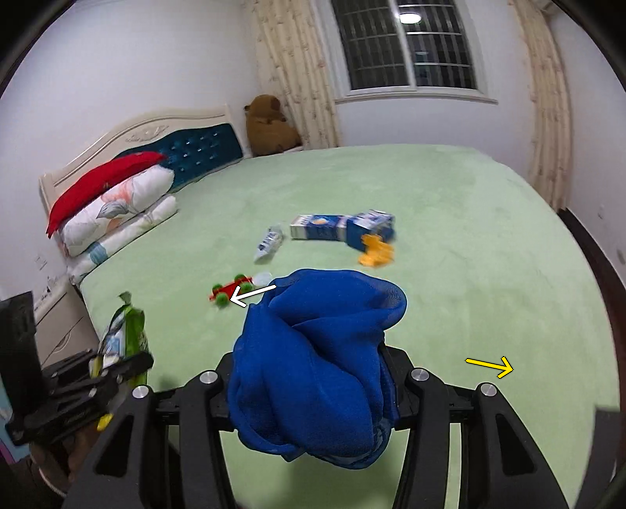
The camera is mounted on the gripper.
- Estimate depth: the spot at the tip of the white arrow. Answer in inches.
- 14.1 inches
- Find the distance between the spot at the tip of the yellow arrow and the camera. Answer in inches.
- 6.5 inches
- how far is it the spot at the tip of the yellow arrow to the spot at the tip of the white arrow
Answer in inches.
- 14.9 inches
